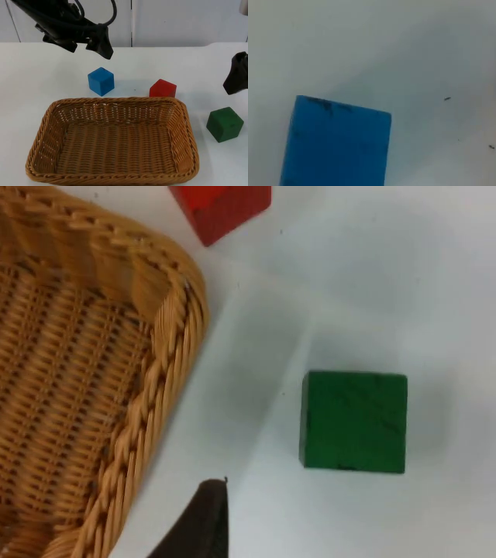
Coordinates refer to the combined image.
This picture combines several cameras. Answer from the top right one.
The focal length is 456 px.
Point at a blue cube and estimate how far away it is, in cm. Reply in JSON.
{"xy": [333, 154], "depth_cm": 21.6}
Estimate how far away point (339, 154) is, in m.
0.216
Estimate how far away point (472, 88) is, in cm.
29.1
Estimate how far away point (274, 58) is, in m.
0.276
